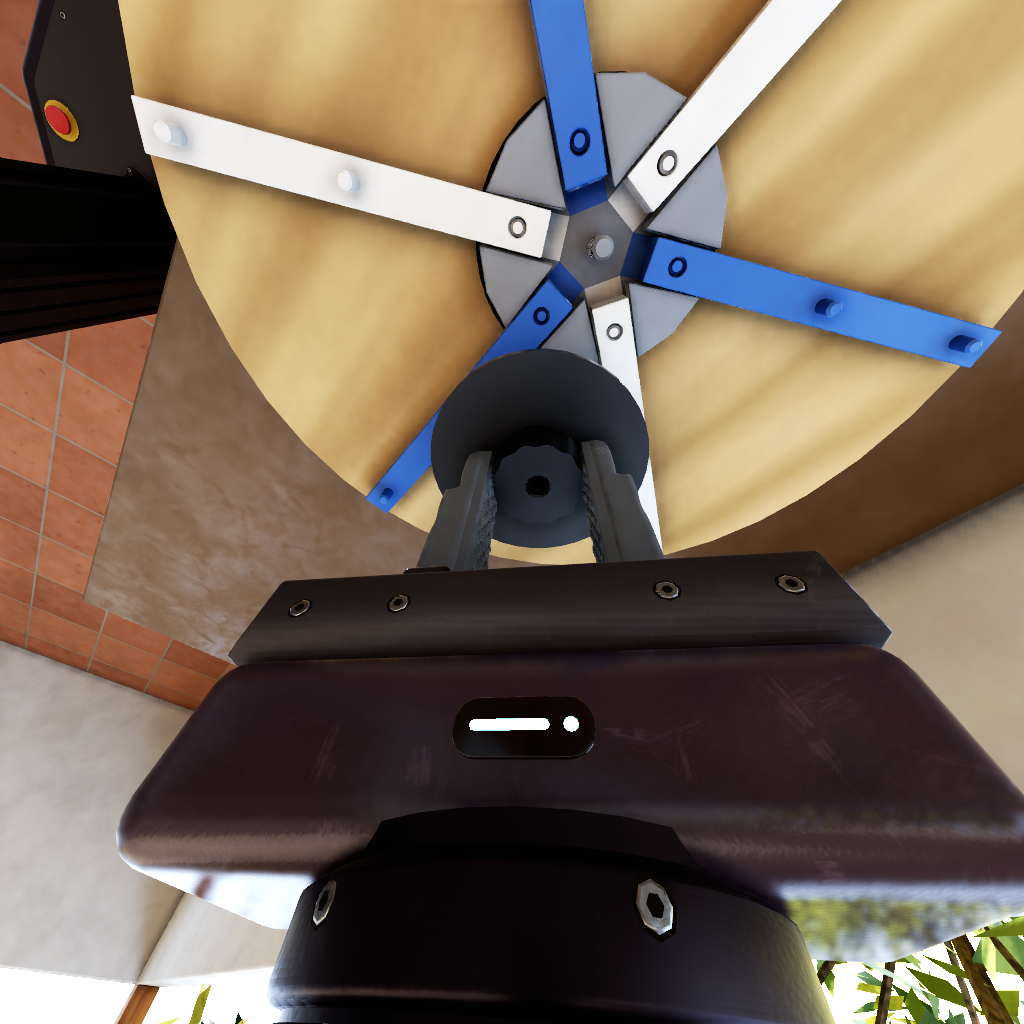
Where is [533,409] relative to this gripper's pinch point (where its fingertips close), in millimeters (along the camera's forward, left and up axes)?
(-12, 3, 21)

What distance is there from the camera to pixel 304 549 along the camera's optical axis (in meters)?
0.447

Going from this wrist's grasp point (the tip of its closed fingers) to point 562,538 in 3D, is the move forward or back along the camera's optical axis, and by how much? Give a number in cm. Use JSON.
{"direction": "forward", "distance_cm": 2.3}

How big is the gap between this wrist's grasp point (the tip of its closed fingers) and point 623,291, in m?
0.092

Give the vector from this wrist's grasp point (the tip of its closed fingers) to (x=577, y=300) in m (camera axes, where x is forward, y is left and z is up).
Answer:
(0.017, -0.020, 0.080)

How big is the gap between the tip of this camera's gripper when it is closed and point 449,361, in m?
0.081

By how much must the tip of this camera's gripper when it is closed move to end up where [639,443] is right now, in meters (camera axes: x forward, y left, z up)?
(-0.007, -0.041, 0.009)

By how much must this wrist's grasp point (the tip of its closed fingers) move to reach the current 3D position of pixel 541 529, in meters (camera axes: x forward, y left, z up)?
(0.021, -0.003, -0.027)

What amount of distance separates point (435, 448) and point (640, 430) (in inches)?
3.31

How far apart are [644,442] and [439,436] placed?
8.4 cm

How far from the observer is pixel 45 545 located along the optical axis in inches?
61.37

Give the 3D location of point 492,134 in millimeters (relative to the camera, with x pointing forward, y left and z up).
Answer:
(149, 8, 146)

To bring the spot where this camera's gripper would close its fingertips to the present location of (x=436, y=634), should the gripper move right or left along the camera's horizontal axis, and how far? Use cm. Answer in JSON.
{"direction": "left", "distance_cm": 2.4}

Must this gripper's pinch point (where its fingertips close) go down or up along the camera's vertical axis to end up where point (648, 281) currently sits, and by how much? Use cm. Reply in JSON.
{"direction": "up", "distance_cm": 7.9}

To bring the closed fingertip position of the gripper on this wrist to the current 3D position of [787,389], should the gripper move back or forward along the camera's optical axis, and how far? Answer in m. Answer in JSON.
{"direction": "forward", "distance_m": 0.035}

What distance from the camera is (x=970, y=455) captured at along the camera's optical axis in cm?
33.7

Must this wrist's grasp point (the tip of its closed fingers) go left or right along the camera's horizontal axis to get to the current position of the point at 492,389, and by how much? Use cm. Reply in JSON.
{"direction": "left", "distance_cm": 1.8}

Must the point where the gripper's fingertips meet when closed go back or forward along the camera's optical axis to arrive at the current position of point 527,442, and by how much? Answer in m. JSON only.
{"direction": "back", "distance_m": 0.021}

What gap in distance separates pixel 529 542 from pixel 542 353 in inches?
3.45

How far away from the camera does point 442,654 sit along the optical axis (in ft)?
0.217
